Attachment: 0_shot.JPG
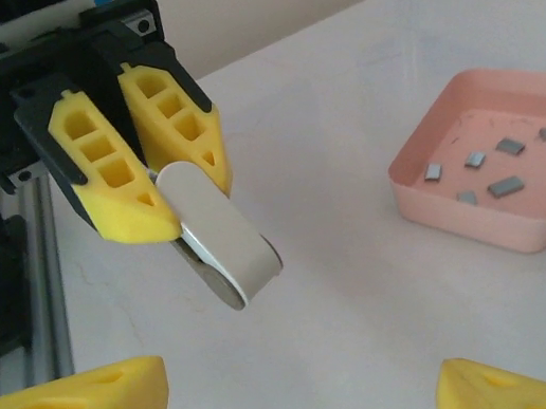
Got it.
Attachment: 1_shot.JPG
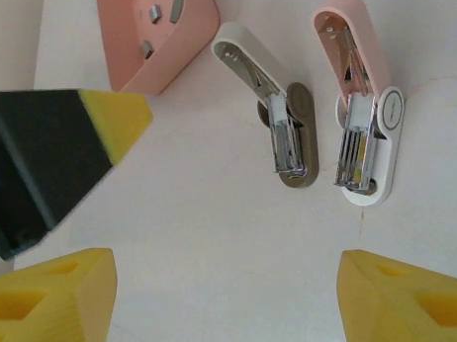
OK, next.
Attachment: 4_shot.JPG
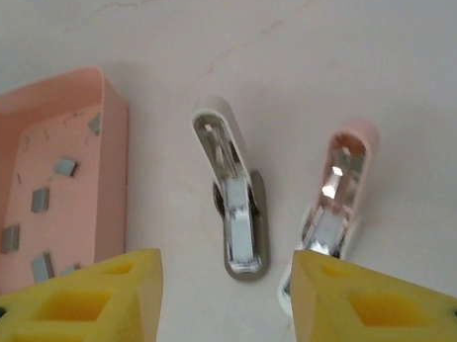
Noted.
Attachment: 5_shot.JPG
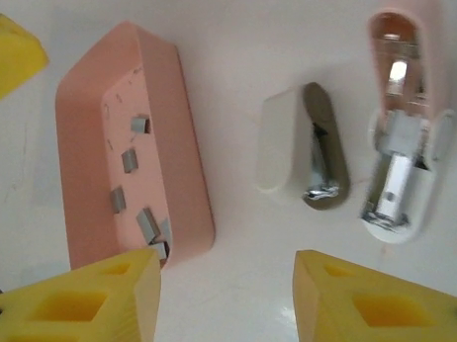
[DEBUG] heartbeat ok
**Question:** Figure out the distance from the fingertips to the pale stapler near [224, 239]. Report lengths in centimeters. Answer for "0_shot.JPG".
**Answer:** The pale stapler near [224, 239] is located 8.0cm from the end effector's fingertips.

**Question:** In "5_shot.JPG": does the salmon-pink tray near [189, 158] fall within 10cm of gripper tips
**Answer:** No.

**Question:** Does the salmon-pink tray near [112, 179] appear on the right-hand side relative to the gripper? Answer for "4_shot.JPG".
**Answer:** No.

